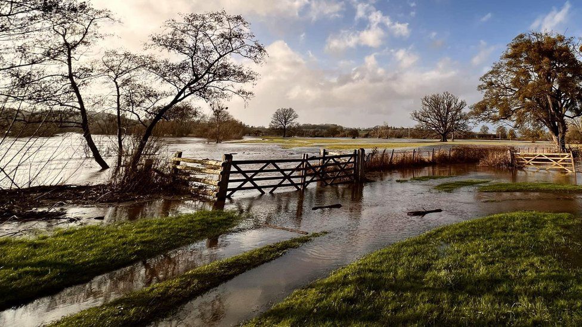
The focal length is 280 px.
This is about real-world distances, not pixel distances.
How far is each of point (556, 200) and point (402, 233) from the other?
386 inches

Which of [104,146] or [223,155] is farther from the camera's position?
[104,146]

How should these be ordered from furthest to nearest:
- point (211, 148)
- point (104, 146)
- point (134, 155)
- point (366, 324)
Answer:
point (211, 148), point (104, 146), point (134, 155), point (366, 324)

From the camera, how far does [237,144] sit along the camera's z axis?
223 feet

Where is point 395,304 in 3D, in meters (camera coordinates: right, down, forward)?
(1.40, 1.89, 3.75)

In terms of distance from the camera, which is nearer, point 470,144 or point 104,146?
point 104,146

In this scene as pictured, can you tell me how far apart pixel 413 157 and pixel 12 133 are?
29972mm

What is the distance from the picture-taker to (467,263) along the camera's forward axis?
514cm

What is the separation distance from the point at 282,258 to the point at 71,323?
3.52m

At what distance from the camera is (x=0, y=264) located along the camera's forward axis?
487cm

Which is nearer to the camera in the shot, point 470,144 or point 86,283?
point 86,283

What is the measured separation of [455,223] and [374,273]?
547 cm

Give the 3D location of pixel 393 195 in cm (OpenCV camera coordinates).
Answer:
(528, 162, 1432)

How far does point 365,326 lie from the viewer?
3254mm

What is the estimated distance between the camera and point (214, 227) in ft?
25.9

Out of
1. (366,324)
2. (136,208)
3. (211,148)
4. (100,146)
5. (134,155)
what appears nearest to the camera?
(366,324)

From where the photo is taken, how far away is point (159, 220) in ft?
26.5

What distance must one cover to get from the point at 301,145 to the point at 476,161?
34.4m

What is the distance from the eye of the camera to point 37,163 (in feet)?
78.4

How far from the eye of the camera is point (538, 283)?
4273 millimetres

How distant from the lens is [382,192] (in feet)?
49.2

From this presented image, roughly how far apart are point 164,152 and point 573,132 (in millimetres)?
60859

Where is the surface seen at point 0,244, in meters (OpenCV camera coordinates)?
(-6.18, 1.72, 5.93)
